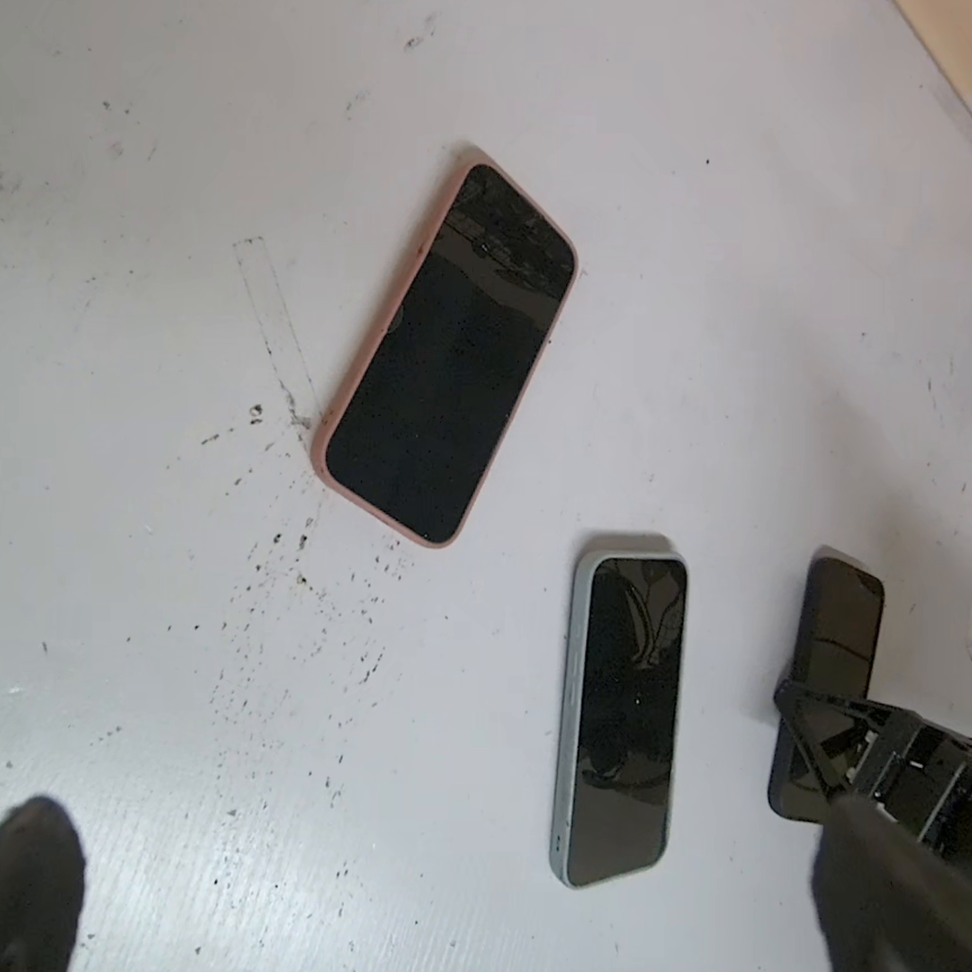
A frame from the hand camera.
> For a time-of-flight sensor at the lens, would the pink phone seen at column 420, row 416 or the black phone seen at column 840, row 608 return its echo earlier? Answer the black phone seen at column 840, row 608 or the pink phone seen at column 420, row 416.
The pink phone
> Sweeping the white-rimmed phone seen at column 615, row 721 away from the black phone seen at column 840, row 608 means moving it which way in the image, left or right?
Left
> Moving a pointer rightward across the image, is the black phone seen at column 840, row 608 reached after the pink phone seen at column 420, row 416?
Yes
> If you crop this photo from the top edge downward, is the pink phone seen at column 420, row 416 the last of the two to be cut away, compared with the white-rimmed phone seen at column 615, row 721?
No
